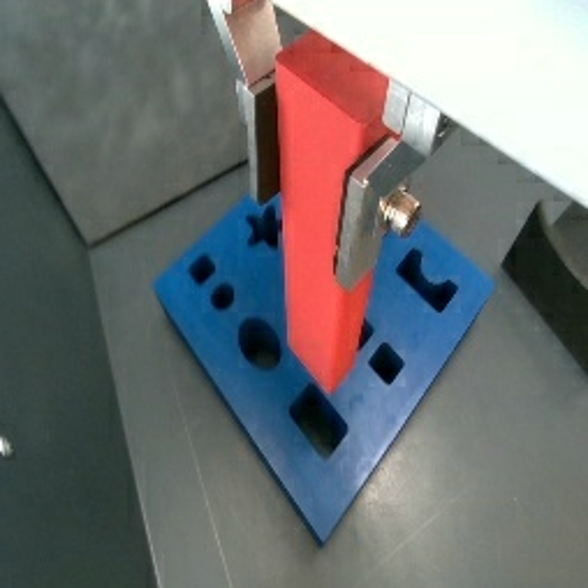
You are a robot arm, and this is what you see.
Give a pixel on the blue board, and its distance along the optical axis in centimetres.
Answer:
424,348, 30.9cm
